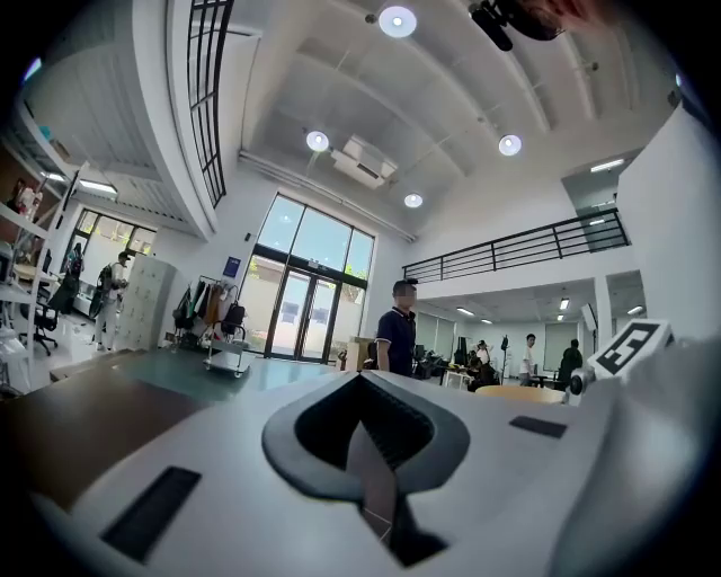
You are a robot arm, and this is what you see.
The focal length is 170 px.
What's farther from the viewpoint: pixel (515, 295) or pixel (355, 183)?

Pixel (355, 183)

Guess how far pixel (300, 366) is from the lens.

368 centimetres

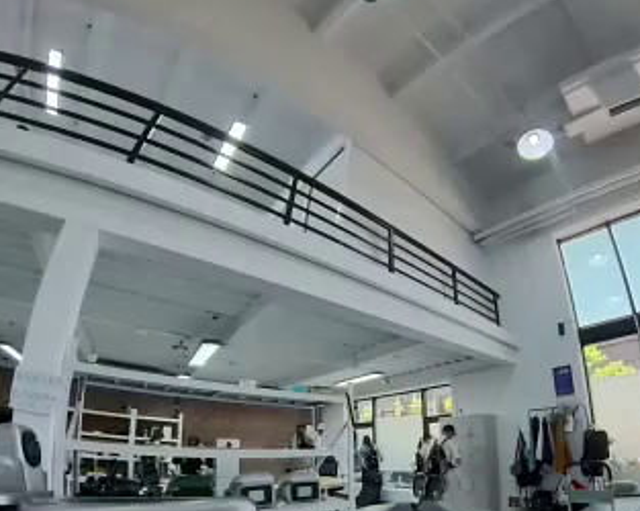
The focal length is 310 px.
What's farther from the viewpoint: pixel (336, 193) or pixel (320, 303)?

Pixel (336, 193)

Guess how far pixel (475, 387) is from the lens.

434 centimetres

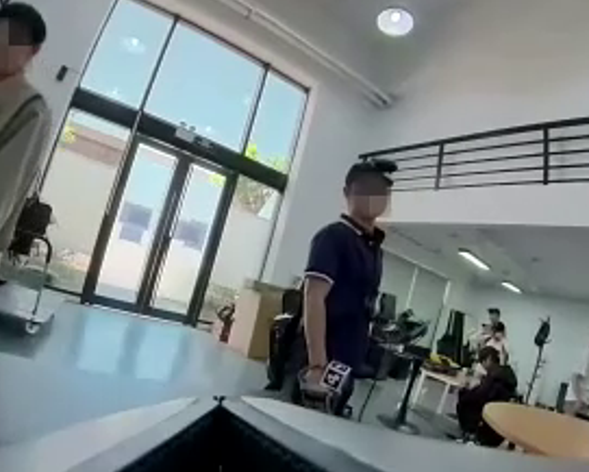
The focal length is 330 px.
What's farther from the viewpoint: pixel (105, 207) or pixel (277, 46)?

Pixel (277, 46)

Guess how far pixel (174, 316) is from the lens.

440 centimetres

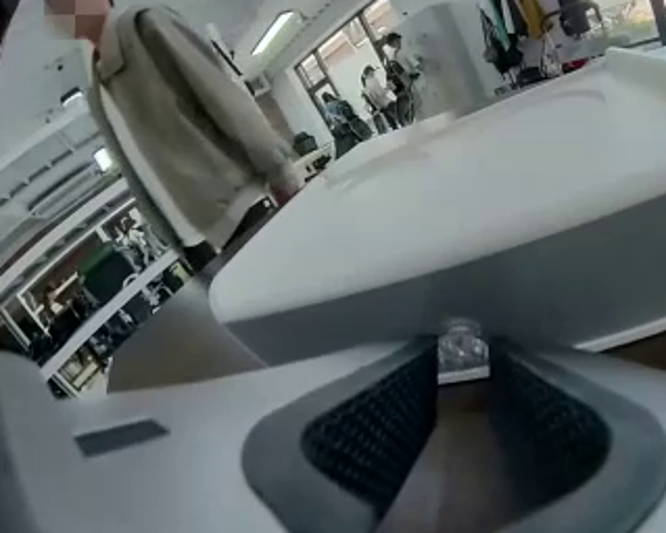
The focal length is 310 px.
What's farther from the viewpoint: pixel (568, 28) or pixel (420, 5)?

Pixel (420, 5)

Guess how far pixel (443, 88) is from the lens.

348 centimetres

